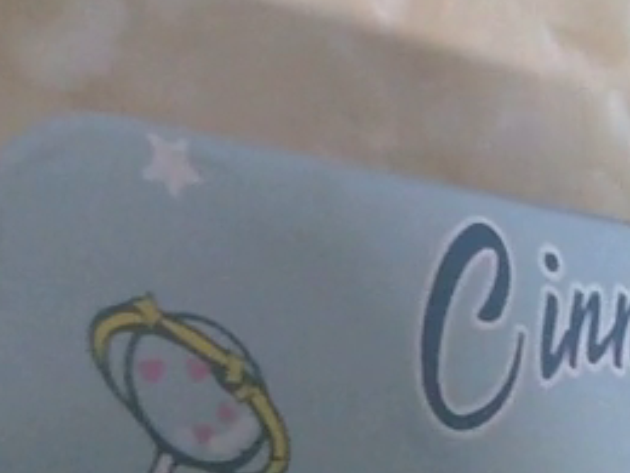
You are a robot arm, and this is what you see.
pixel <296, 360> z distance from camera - 0.092 m
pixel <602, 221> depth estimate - 0.125 m
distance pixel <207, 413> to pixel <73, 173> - 0.024 m
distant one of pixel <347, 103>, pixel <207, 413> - pixel <347, 103>
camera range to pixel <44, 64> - 0.165 m
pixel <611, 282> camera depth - 0.124 m
